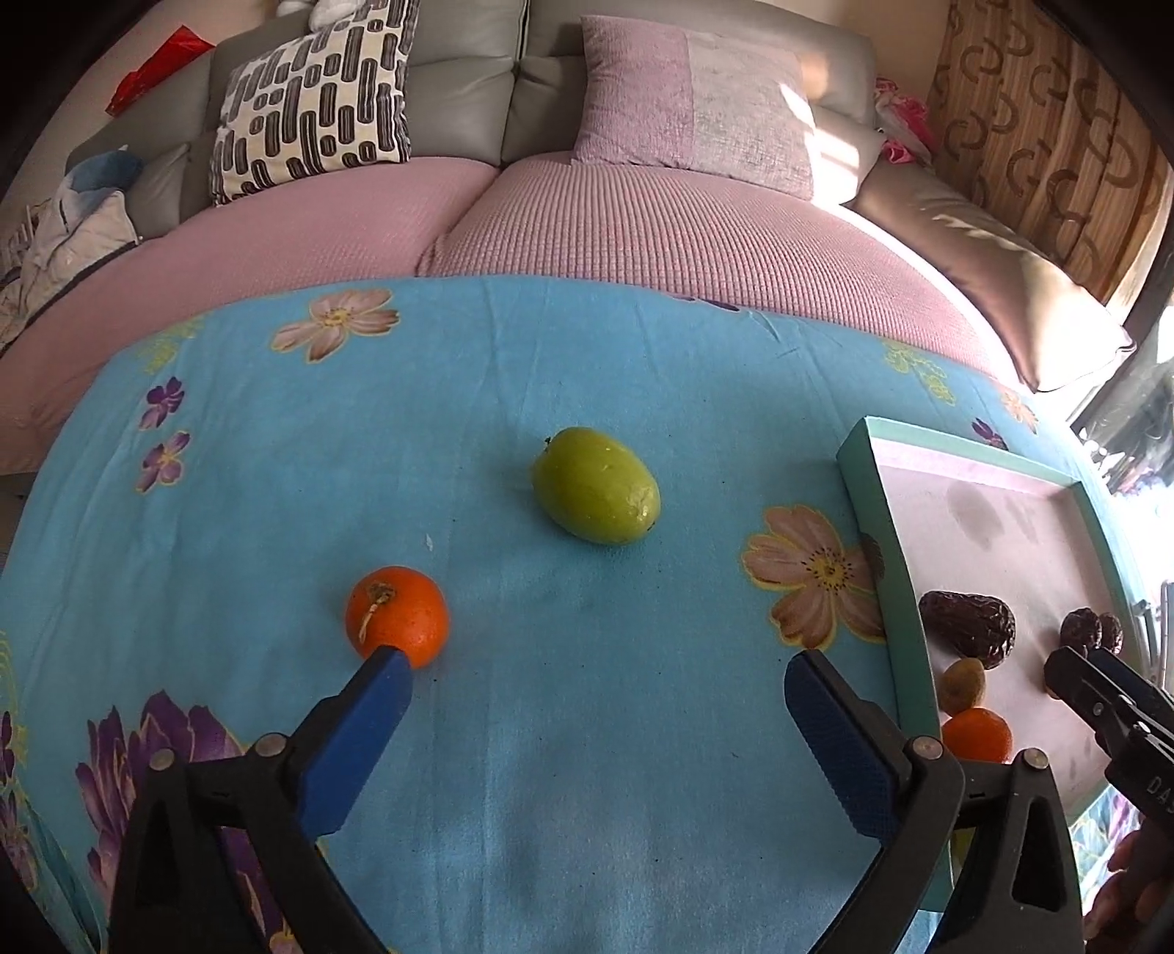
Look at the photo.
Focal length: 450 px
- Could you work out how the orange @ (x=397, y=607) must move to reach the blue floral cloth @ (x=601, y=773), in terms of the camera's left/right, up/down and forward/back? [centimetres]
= 6.4 to the right; 5.4 down; 0.1 back
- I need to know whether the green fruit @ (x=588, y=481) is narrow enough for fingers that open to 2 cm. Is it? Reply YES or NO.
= NO
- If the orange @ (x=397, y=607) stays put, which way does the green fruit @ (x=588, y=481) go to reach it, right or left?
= left
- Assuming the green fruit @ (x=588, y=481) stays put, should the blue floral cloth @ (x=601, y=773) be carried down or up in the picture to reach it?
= up
